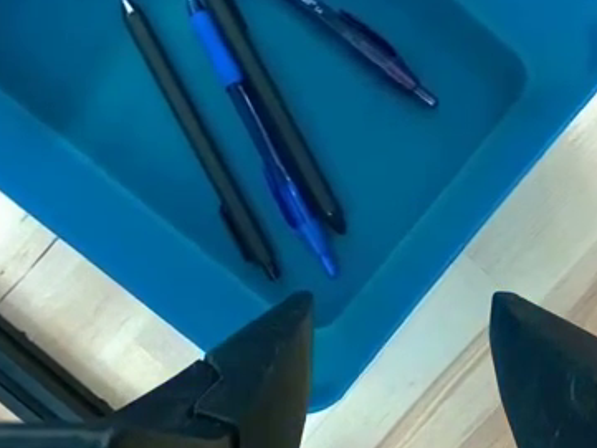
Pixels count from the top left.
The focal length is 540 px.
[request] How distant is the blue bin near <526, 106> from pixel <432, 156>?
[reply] They're about 5 cm apart.
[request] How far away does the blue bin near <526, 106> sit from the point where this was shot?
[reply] Estimated at 24 cm.
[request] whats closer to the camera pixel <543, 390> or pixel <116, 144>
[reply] Pixel <543, 390> is closer to the camera.
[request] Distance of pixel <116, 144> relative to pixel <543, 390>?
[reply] Straight line: 23 cm.
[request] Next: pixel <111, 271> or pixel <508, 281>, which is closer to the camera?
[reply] Should be pixel <111, 271>.
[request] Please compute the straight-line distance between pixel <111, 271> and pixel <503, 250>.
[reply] Close to 17 cm.
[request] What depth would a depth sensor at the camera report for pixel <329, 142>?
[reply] Roughly 25 cm from the viewpoint.
